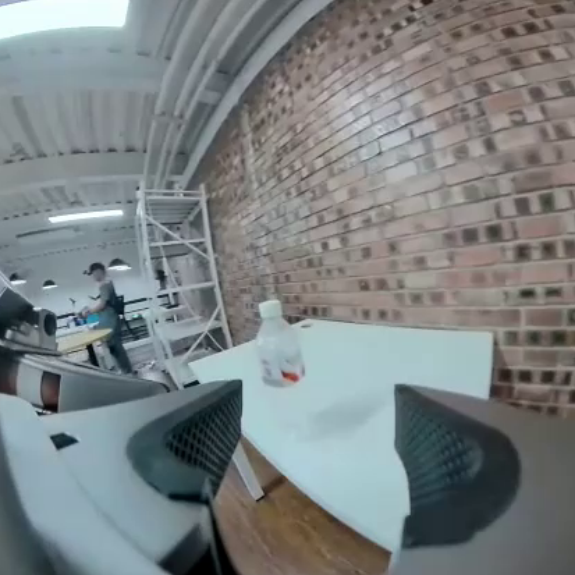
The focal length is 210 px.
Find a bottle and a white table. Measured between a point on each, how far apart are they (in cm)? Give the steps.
Bottle: at (280, 347), depth ≈ 28.5 cm
White table: at (380, 375), depth ≈ 45.2 cm
Offset in the image plane ≈ 23.9 cm
Depth offset = 45.2 - 28.5 = 16.7 cm
Straight-line distance = sqrt(offset in the image plane^2 + depth offset^2) = sqrt(23.9^2 + 16.7^2) = 29.2 cm
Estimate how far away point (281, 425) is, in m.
0.336
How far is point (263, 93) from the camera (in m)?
1.024
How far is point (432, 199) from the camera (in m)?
0.567
